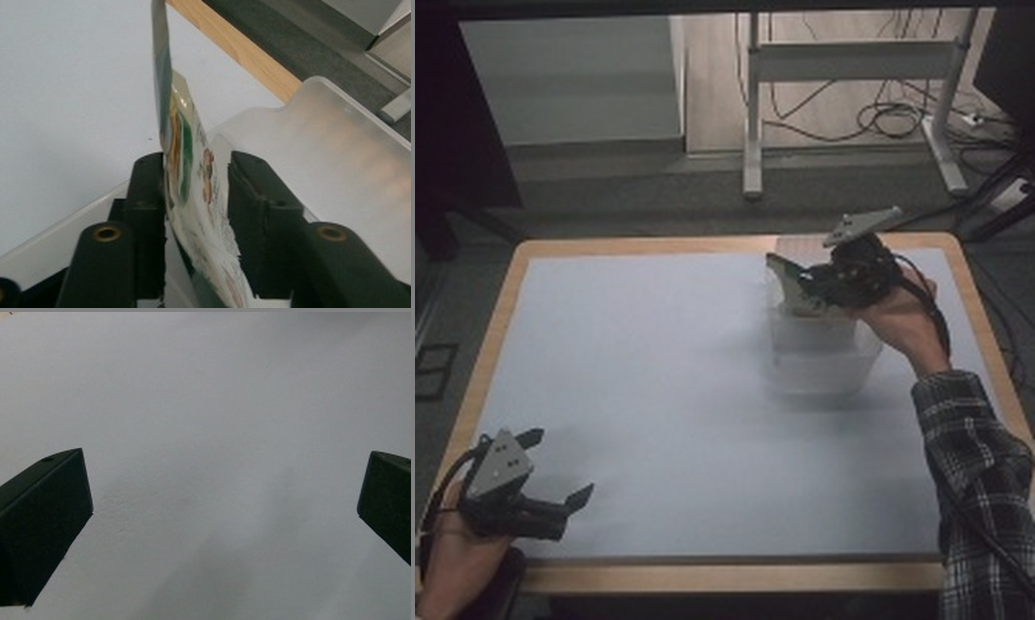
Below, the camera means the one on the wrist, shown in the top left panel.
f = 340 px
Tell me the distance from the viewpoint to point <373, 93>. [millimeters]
Approximately 1402 millimeters.
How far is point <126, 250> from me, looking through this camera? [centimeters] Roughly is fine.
I'd say 6 centimeters.
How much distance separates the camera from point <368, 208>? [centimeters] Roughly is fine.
Its depth is about 24 centimeters.
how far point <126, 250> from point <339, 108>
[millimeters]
It comes to 189 millimeters.
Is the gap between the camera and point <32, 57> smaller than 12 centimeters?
No.
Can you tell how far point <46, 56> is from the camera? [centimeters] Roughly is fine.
That's 30 centimeters.
